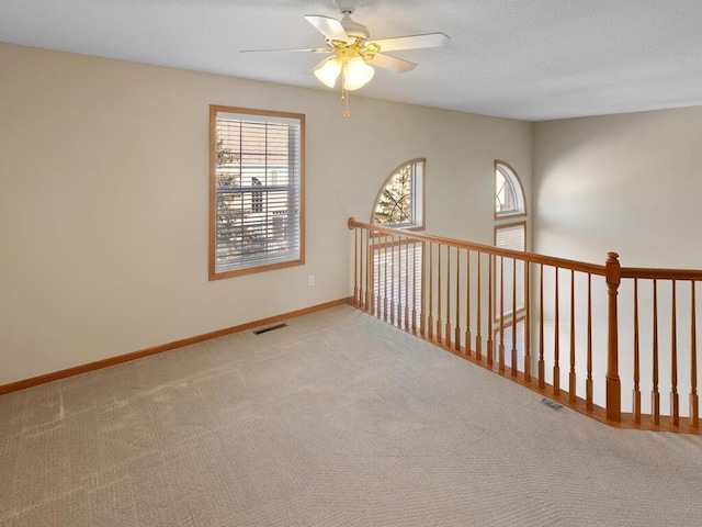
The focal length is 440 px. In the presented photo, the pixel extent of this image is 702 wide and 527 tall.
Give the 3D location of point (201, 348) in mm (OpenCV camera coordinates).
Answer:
(-1256, 713, 3695)

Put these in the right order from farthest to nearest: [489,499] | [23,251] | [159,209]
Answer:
1. [159,209]
2. [23,251]
3. [489,499]

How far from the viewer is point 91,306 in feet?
10.7

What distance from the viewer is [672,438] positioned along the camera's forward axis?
2.40m

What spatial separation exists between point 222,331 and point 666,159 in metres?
5.70

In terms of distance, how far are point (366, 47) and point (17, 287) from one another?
2.72 m

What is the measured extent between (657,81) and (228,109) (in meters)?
3.81

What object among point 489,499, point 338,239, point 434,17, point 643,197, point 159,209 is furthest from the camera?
point 643,197

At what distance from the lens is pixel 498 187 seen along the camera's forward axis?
22.8ft

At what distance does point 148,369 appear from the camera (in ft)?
10.8

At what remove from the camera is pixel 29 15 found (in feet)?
7.70

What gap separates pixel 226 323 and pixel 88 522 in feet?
7.34

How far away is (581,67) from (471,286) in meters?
3.40

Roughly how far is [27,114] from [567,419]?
3882mm

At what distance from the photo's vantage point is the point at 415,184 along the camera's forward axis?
18.6 ft

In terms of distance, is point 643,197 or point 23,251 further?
point 643,197

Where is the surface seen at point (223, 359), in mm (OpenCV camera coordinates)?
(-1007, 756, 3469)

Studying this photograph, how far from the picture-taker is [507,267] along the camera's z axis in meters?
7.07

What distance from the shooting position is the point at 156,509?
1.90 m

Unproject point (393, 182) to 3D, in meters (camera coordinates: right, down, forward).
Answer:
(0.52, -1.00, 5.45)

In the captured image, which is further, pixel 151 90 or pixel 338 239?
pixel 338 239

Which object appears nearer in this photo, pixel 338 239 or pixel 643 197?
pixel 338 239

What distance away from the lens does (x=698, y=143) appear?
5.29m
